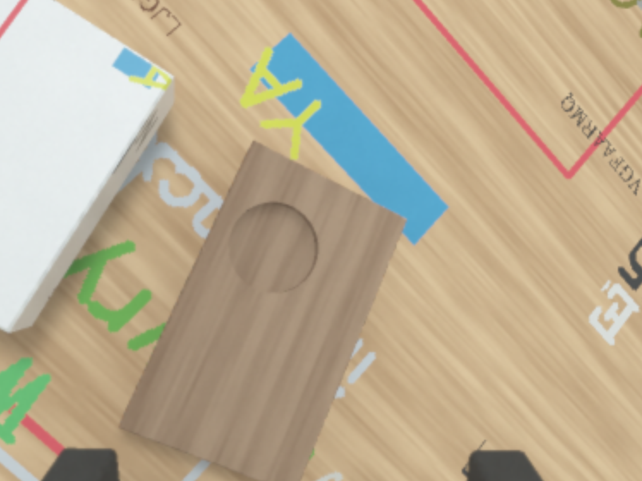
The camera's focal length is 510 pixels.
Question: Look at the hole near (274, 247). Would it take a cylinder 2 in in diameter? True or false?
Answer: false

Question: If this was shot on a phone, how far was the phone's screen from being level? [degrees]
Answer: 17

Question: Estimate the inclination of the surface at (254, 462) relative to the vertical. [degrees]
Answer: 90

